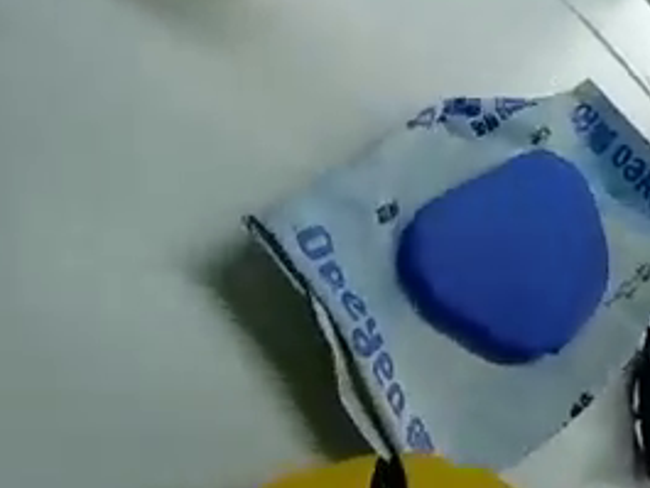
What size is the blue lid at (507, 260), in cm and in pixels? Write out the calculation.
Actual span ≈ 7.1 cm
Endpoints: (468, 183), (553, 352)
Apparent span = √((553 − 468)² + (352 − 183)²) = 189 px
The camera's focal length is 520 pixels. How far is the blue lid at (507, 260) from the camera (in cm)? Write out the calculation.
Distance = focal length × actual span / apparent span = 520 × 7.1 / 189 = 19.5 cm
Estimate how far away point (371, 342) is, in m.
0.14
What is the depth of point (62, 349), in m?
0.10
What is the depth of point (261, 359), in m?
0.13
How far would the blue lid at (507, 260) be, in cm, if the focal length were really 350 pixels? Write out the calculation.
Distance = focal length × actual span / apparent span = 350 × 7.1 / 189 = 13.1 cm
